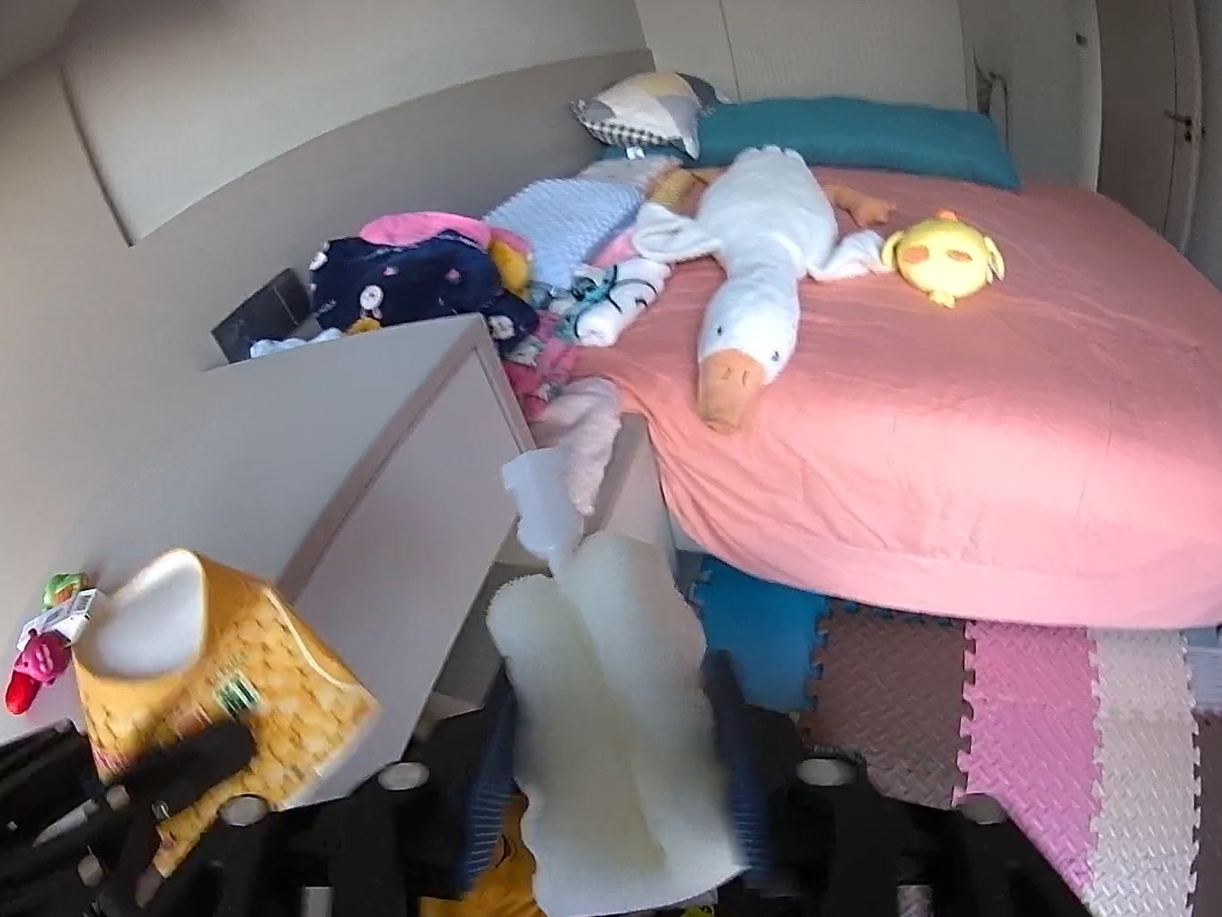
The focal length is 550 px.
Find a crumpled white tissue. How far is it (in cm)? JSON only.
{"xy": [609, 700], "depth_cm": 10.8}
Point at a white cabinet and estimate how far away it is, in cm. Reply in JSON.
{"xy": [330, 467], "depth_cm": 30.4}
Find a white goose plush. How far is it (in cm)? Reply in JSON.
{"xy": [752, 260], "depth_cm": 76.3}
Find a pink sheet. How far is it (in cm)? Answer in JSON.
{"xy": [1022, 395], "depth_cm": 59.6}
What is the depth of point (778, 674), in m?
0.92
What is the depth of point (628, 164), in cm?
133.3
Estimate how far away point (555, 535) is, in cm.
13.1
